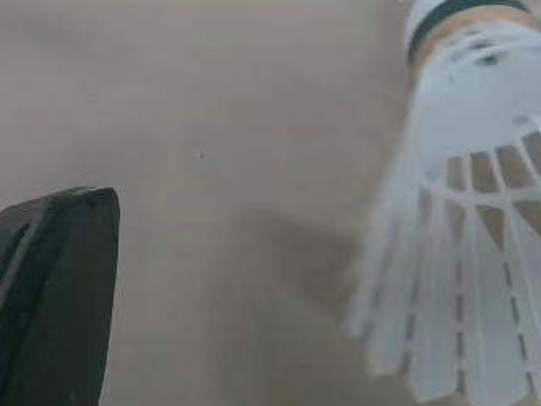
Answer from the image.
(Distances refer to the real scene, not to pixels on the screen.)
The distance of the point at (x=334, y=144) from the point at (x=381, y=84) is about 0.8 inches.
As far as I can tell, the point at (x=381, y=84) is 5.5 inches from the camera.
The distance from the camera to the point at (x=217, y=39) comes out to 5.7 inches.
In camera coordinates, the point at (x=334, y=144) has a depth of 5.1 inches.
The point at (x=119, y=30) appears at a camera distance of 5.7 inches.
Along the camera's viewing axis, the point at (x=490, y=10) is 5.2 inches out.
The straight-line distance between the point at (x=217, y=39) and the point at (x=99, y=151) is 1.5 inches.
